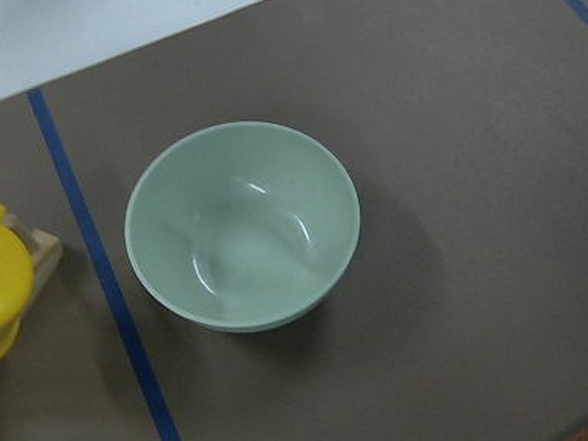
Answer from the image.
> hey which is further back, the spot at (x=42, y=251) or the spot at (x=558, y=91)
spot at (x=558, y=91)
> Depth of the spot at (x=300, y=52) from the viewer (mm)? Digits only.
546
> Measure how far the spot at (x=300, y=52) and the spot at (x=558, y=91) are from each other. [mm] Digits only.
191
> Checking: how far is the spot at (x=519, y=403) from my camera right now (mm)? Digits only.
408
